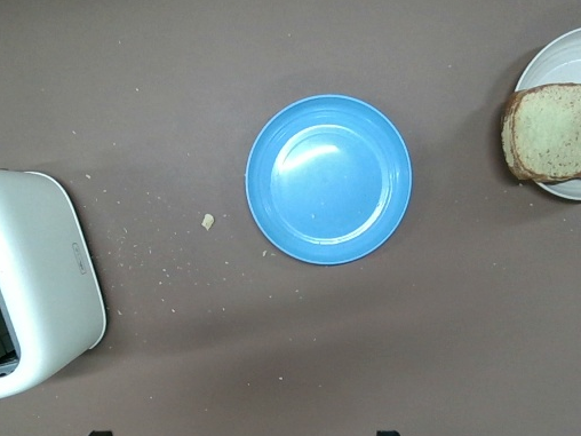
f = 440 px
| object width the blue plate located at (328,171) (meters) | 0.197 |
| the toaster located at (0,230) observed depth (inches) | 15.8 |
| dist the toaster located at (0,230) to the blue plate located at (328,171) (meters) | 0.354 |
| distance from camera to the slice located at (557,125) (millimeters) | 506 |
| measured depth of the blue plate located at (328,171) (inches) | 21.2 |
